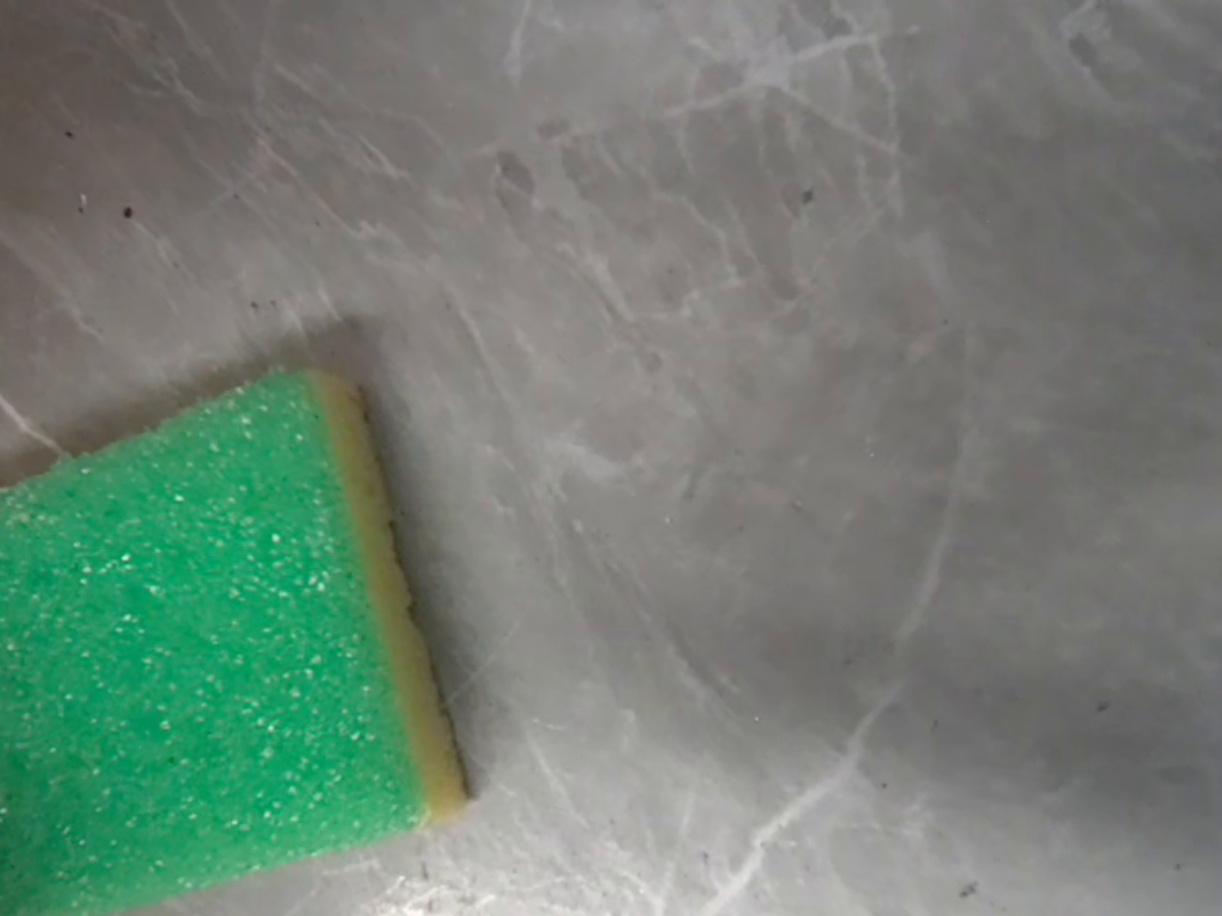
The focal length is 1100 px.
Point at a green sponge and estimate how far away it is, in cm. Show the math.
Location: (113, 684)
Opposite edges: (53, 469), (171, 895)
Apparent size = √((171 − 53)² + (895 − 469)²) = 442 px
Actual size ≈ 6.7 cm
Depth = focal length × actual size / apparent size = 1100 × 6.7 / 442 = 16.7 cm
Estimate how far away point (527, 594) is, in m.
0.178
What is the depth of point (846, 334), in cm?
16.1
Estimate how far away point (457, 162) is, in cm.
17.6
